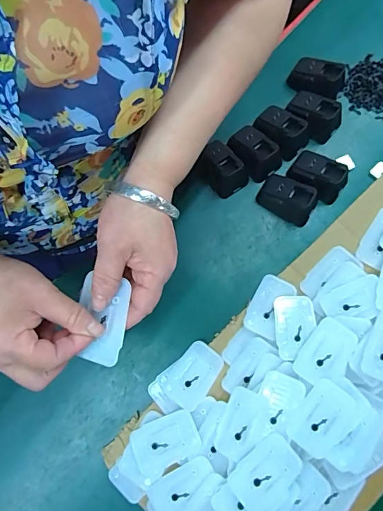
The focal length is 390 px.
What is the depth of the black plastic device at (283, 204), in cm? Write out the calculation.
Opposite edges: (262, 184), (312, 211)
Actual size ≈ 6.8 cm
Size in the image = √((312 − 262)² + (211 − 184)²) = 57 px
Depth = focal length × actual size / size in the image = 390 × 6.8 / 57 = 46.5 cm
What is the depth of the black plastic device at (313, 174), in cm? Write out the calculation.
Opposite edges: (297, 157), (341, 189)
Actual size ≈ 6.7 cm
Size in the image = √((341 − 297)² + (189 − 157)²) = 54 px
Depth = focal length × actual size / size in the image = 390 × 6.7 / 54 = 48.4 cm
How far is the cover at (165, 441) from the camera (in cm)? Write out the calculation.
Opposite edges: (134, 460), (197, 429)
Actual size ≈ 7.3 cm
Size in the image = √((197 − 134)² + (460 − 429)²) = 70 px
Depth = focal length × actual size / size in the image = 390 × 7.3 / 70 = 40.7 cm
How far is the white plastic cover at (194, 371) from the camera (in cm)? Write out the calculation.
Opposite edges: (169, 399), (218, 353)
Actual size ≈ 7.4 cm
Size in the image = √((218 − 169)² + (399 − 353)²) = 67 px
Depth = focal length × actual size / size in the image = 390 × 7.4 / 67 = 43.1 cm
